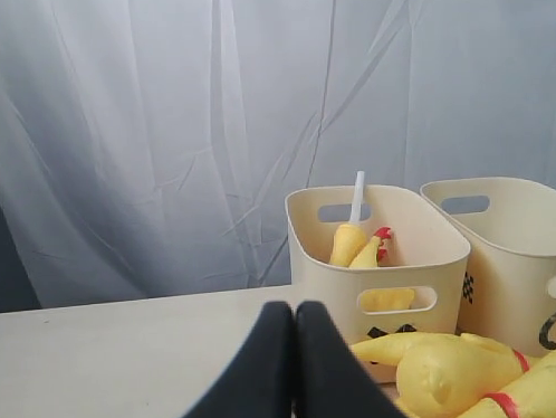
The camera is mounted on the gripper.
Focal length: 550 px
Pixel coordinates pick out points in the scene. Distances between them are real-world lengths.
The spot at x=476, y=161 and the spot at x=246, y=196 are 39.4 cm apart.
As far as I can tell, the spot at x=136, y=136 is 84.8 cm from the camera.
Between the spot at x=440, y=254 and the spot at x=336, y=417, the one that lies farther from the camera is the spot at x=440, y=254.
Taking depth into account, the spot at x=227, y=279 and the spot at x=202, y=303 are 20.9 cm apart.
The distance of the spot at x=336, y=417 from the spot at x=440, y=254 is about 58.7 cm.
